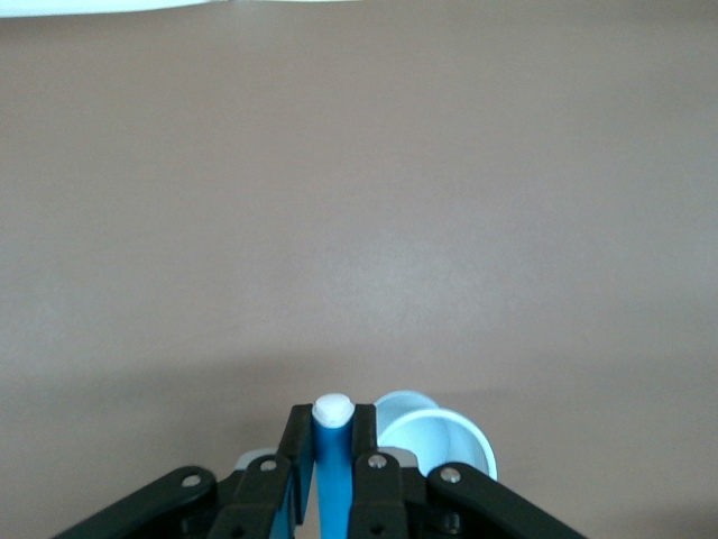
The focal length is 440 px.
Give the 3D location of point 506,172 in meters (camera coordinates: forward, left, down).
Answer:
(0.416, -0.139, -0.095)

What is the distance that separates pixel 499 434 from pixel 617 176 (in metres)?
0.272

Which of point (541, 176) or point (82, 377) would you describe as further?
point (541, 176)

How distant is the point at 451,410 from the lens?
388 mm

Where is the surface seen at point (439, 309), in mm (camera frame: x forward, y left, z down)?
(398, -71, 35)

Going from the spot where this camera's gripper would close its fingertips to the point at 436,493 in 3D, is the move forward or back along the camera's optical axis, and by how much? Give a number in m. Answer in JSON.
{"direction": "back", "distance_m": 0.058}

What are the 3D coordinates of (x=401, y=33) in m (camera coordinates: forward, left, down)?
(0.425, -0.039, -0.235)

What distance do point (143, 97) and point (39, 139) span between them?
0.101m

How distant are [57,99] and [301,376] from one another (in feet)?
1.124

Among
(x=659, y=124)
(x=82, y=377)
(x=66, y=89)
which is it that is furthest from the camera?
(x=659, y=124)

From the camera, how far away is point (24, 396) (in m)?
0.370

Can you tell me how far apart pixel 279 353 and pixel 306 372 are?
1.15 inches

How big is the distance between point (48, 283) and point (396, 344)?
12.38 inches

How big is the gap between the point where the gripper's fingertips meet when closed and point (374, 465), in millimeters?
50

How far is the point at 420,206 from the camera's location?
40.8 centimetres

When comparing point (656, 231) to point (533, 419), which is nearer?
point (533, 419)

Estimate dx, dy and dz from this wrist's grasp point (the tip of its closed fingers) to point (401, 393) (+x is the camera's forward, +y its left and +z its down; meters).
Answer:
(0.223, -0.046, 0.049)

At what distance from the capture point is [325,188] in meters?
0.405

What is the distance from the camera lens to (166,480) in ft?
0.361

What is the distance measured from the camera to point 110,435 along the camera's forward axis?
37.0cm

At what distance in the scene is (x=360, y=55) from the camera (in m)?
0.421

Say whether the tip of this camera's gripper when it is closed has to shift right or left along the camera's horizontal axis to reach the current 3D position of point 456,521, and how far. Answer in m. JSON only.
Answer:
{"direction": "right", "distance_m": 0.033}

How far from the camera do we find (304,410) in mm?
154

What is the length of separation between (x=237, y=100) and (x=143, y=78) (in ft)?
0.300

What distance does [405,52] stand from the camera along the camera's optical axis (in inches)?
16.68

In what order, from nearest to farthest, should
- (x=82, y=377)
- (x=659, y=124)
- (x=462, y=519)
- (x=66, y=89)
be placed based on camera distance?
(x=462, y=519), (x=82, y=377), (x=66, y=89), (x=659, y=124)

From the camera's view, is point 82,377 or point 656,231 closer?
point 82,377
